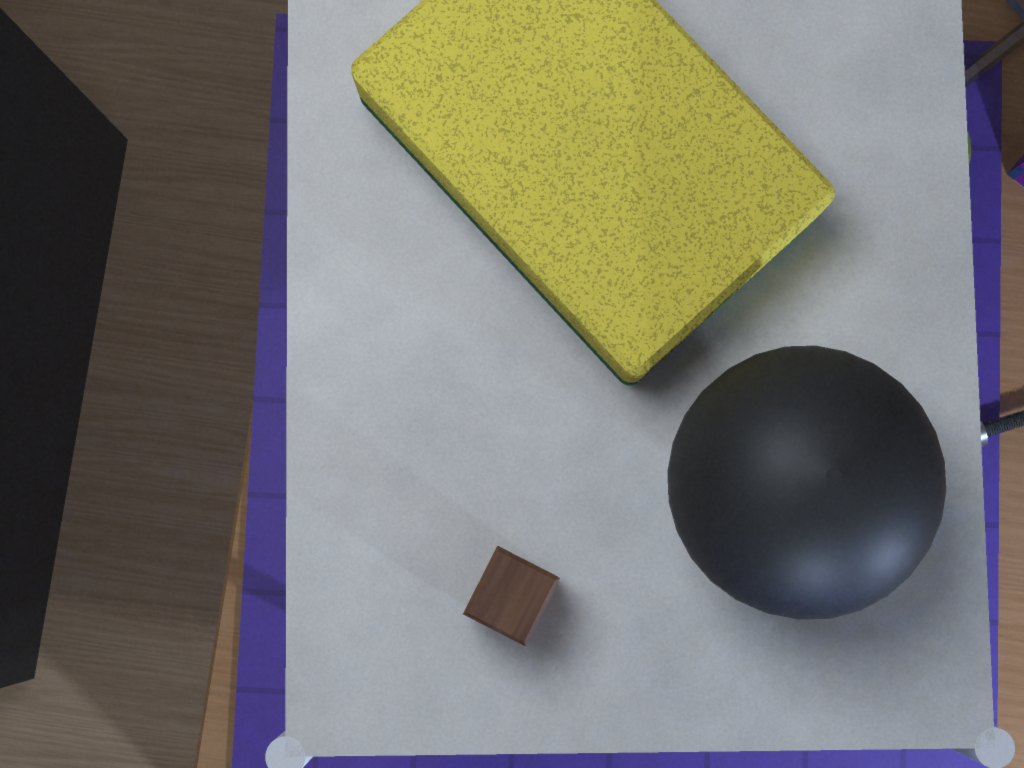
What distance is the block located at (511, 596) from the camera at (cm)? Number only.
36.9
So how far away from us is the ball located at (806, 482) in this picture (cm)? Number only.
33.3
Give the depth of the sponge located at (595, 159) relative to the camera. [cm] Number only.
38.1
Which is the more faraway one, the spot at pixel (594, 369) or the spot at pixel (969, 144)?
spot at pixel (969, 144)
